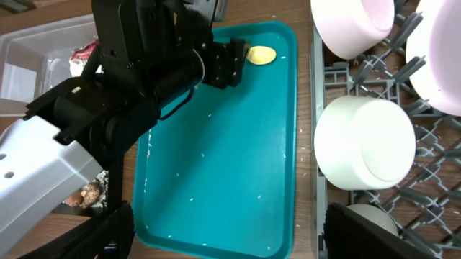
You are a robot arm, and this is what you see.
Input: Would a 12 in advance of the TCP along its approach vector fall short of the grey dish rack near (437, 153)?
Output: No
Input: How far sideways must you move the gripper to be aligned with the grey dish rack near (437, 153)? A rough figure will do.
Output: Right 28 cm
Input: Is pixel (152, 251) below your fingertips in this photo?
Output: Yes
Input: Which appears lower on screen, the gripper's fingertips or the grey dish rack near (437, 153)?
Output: The gripper's fingertips
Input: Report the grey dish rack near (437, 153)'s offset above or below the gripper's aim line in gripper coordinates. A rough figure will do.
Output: Down 9 cm
